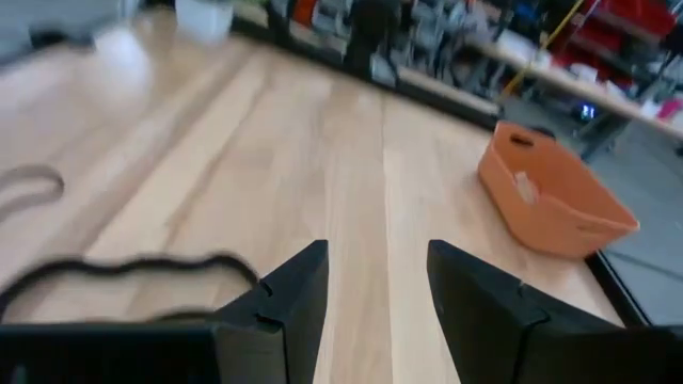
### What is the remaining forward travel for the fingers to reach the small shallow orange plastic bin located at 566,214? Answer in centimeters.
26.2 cm

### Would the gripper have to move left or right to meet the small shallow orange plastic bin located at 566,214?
Right

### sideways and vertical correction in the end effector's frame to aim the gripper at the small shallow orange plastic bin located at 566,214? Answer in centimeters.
Right: 24.2 cm, then down: 10.4 cm

